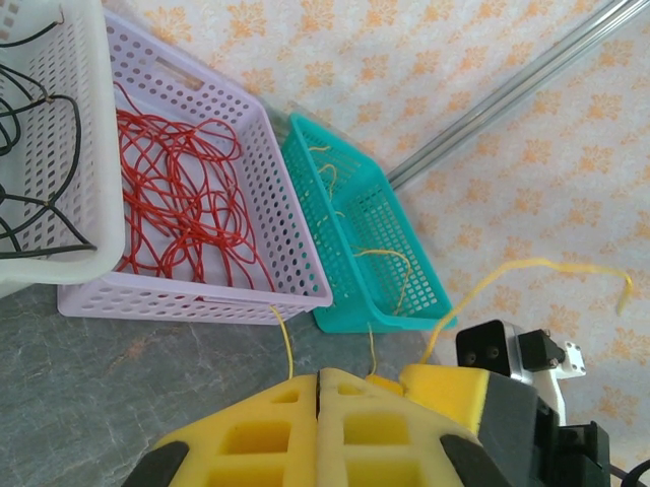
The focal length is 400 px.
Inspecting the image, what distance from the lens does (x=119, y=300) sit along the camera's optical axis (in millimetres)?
302

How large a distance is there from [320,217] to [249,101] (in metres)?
0.205

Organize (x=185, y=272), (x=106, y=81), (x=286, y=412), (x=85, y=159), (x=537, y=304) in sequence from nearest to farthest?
(x=286, y=412)
(x=85, y=159)
(x=106, y=81)
(x=185, y=272)
(x=537, y=304)

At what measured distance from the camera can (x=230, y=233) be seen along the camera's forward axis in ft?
1.496

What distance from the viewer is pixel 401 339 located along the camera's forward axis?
0.689 meters

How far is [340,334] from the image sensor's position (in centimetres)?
56.3

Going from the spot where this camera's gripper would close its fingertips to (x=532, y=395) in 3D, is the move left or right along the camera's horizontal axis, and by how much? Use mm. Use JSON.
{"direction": "right", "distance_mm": 99}

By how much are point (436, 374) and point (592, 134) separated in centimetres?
70.2

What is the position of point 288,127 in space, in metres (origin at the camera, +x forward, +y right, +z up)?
(0.683, -0.053, 0.201)

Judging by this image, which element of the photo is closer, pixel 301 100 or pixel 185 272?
pixel 185 272

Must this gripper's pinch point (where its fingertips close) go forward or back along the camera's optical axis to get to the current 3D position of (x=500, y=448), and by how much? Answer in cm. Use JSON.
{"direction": "forward", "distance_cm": 7.0}

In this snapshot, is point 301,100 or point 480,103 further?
point 480,103

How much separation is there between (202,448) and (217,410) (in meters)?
0.328

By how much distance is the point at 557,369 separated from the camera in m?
0.244

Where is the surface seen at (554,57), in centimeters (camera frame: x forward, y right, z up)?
(71.8, 42.5, 34.0)

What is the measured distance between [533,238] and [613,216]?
12.4 cm

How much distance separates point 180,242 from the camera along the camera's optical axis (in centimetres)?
40.5

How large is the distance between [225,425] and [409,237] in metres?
0.652

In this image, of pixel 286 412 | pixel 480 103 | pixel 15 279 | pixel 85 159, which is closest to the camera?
pixel 286 412

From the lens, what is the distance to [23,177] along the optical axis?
320mm

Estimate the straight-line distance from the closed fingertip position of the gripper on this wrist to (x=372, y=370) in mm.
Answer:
504

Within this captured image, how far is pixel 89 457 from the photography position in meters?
0.268

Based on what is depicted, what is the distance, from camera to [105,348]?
31.4cm

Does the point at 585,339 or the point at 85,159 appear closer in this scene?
the point at 85,159

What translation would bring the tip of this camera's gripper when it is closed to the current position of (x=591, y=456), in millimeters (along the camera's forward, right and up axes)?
(91, 126, -64)

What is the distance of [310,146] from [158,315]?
0.407m

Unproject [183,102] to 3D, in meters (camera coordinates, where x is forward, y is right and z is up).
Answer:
(0.536, -0.184, 0.191)
